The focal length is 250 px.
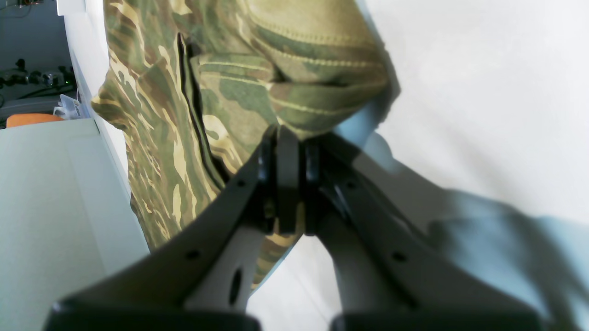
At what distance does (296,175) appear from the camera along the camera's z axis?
0.090 metres

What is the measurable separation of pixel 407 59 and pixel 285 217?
0.066m

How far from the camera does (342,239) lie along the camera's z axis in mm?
75

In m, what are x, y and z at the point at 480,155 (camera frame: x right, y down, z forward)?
(0.050, -0.003, 0.068)

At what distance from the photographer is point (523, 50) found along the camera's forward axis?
57mm

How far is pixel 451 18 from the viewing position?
0.213 ft

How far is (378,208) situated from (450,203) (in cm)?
2.5

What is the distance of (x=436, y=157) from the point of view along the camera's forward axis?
77 mm

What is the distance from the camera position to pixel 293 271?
15.0 centimetres

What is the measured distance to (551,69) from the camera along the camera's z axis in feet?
0.178

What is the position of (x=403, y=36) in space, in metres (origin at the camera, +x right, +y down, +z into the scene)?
(0.032, -0.038, 0.074)

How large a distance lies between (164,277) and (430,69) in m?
0.085

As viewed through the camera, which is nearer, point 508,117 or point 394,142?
point 508,117

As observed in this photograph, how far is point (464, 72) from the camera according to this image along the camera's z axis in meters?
0.066

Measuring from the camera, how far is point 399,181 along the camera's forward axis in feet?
0.288

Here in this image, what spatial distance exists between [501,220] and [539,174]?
0.052 feet

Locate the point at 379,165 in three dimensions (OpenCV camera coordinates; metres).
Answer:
(0.031, 0.000, 0.091)

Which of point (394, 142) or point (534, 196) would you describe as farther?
point (394, 142)
